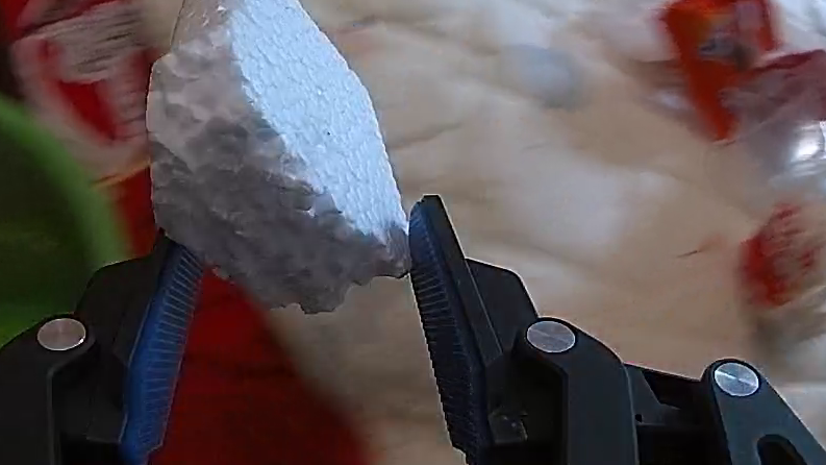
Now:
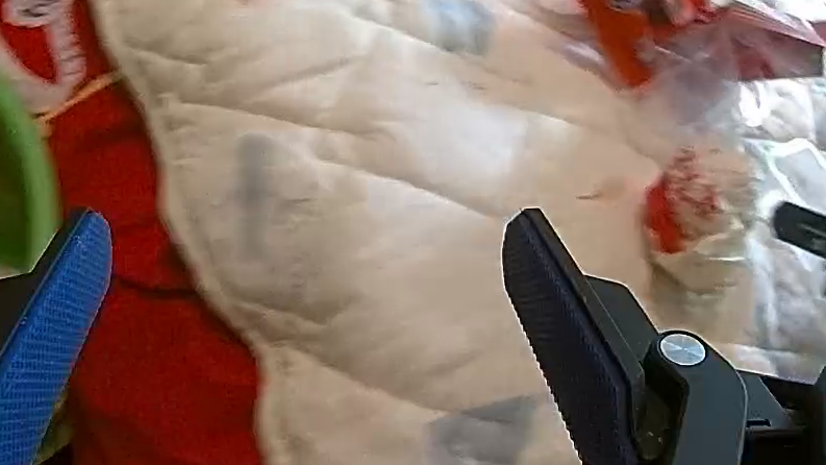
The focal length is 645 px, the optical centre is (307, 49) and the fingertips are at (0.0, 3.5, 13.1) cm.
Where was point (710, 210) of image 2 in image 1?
[812, 261]
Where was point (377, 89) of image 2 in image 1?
[483, 153]
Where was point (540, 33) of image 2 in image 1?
[625, 84]
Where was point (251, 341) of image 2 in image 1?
[360, 421]
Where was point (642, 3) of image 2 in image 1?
[728, 51]
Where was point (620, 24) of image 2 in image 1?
[708, 73]
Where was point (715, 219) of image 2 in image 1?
[816, 270]
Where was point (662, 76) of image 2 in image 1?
[746, 123]
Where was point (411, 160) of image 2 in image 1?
[523, 229]
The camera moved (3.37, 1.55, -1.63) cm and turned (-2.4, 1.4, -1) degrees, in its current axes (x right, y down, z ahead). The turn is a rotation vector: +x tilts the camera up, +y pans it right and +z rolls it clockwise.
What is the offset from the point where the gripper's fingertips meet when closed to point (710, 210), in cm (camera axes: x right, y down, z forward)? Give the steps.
In image 1: (812, 261)
Lens distortion: too large to triangulate
Depth by eye ≈ 20.3 cm
Right of the camera ≈ 15.2 cm
Down from the camera ≈ 6.1 cm
From the fingertips = (right, down, depth) - fingertips = (15.2, 6.1, 20.3) - (0.0, 3.5, 13.1) = (15.2, 2.6, 7.2) cm
Between the fingers? no
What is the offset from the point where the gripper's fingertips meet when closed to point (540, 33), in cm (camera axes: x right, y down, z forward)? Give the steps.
In image 1: (625, 84)
Lens distortion: too large to triangulate
Depth by eye ≈ 32.3 cm
Right of the camera ≈ 12.2 cm
Down from the camera ≈ -0.8 cm
From the fingertips = (right, down, depth) - fingertips = (12.2, -0.8, 32.3) - (0.0, 3.5, 13.1) = (12.2, -4.3, 19.2) cm
Between the fingers? no
